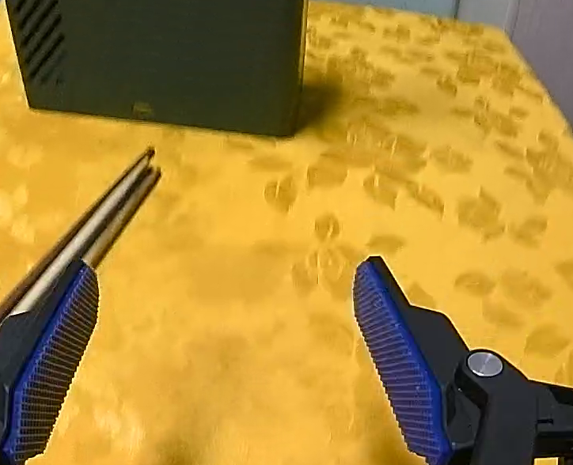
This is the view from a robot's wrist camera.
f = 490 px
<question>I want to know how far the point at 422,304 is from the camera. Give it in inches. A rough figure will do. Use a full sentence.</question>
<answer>In this image, the depth of the point at 422,304 is roughly 9 in.</answer>
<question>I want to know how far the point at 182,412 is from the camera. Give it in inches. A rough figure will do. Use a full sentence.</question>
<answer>In this image, the depth of the point at 182,412 is roughly 7 in.</answer>
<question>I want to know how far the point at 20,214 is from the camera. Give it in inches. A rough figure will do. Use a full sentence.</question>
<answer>In this image, the depth of the point at 20,214 is roughly 10 in.</answer>
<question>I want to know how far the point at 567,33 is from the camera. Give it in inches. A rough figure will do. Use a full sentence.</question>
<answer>In this image, the depth of the point at 567,33 is roughly 27 in.</answer>
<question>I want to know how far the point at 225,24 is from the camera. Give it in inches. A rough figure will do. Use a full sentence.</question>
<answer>In this image, the depth of the point at 225,24 is roughly 11 in.</answer>
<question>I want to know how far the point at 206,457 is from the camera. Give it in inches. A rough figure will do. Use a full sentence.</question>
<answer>In this image, the depth of the point at 206,457 is roughly 7 in.</answer>
